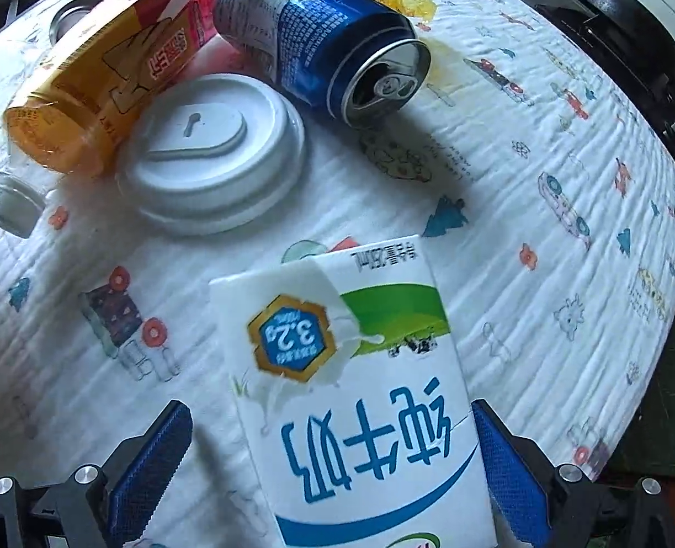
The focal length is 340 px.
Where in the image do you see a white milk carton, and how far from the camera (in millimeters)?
[357, 420], 82 millimeters

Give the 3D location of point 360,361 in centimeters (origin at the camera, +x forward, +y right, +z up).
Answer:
(8.7, 0.6, -2.3)

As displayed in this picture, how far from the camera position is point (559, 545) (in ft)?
0.129

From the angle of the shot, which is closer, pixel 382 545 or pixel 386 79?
pixel 382 545

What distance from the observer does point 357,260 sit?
9.6 cm

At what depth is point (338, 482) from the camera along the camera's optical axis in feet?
0.250

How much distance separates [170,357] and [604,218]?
0.889ft

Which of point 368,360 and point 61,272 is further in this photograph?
point 61,272

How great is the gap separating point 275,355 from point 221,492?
7.0 cm

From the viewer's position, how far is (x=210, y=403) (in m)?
0.115

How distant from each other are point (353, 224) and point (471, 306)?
0.064 metres

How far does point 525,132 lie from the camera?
0.631 ft

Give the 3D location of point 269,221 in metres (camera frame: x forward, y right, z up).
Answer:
(0.142, -0.029, 0.023)

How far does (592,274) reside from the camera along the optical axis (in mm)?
164

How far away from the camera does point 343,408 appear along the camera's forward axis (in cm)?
8.2

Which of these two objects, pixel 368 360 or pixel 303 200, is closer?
pixel 368 360

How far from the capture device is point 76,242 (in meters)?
0.126

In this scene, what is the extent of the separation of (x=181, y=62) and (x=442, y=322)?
0.606 feet
